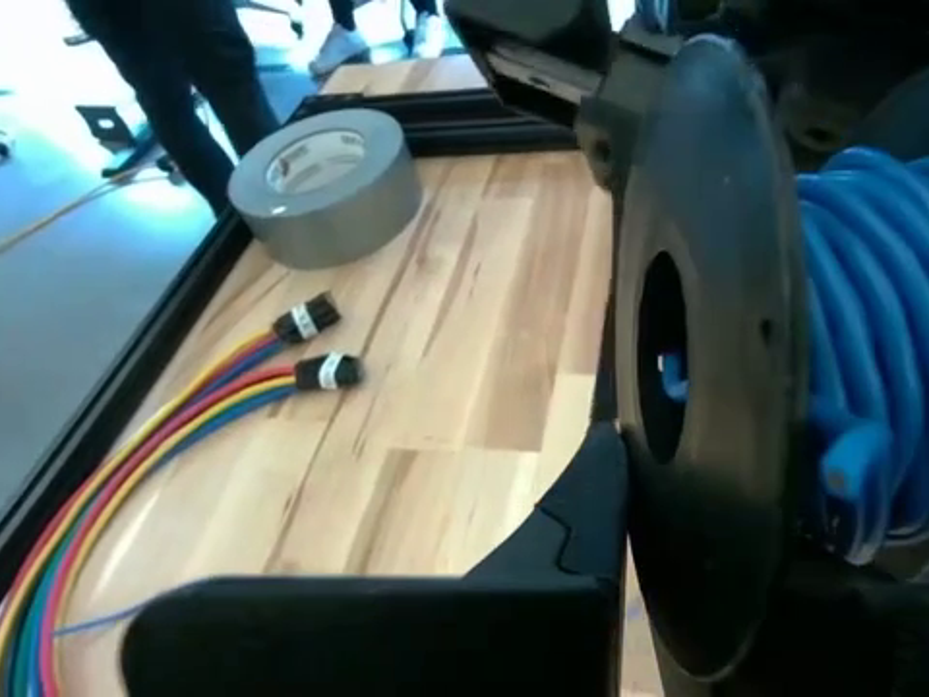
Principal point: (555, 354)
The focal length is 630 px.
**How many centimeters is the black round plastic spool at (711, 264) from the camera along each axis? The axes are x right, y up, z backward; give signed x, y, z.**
(1.8, 1.1, -7.4)

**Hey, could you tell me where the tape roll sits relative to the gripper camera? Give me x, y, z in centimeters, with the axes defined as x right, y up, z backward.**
(-16.7, 12.2, -45.2)

